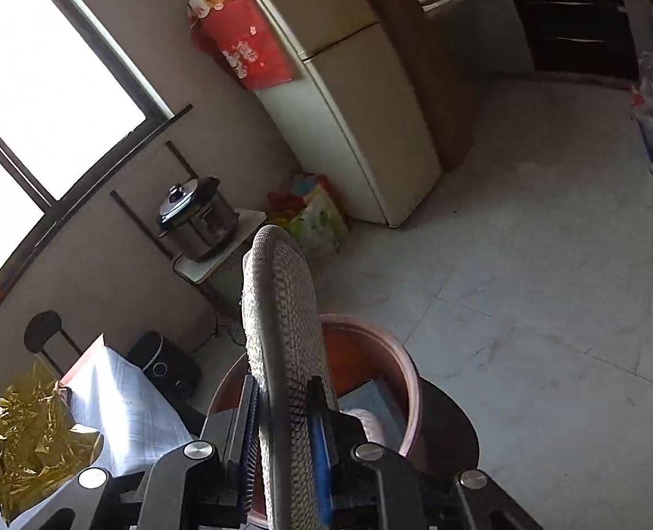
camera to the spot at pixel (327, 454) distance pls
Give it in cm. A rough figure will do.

around 7 centimetres

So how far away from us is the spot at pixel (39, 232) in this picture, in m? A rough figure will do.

around 1.17 metres

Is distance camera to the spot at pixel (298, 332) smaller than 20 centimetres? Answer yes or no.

yes

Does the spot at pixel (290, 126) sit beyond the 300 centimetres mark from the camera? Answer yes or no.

no

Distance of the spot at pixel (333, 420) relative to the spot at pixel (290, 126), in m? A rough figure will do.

around 1.60 metres

